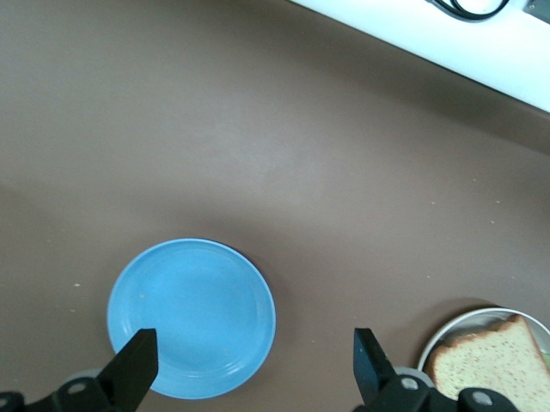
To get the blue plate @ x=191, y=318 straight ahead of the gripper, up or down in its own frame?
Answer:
Down
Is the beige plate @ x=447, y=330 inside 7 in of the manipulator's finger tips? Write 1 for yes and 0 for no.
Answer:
0
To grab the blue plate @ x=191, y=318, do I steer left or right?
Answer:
Left
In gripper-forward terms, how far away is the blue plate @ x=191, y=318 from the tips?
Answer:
Around 244 mm
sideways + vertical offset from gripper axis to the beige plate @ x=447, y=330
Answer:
Right by 231 mm, then down by 119 mm
